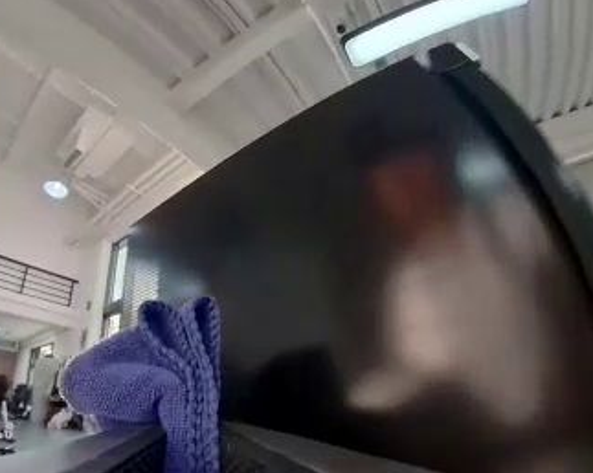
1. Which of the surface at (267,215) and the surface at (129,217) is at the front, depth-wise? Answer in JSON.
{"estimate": "surface at (267,215)"}
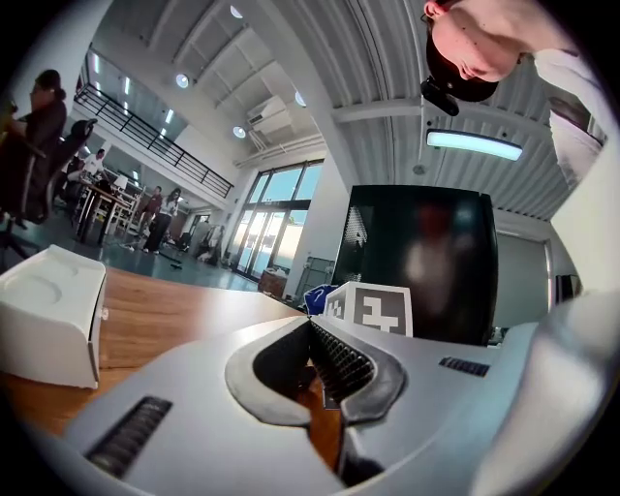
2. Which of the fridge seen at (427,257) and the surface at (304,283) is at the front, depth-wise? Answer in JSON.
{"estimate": "fridge seen at (427,257)"}
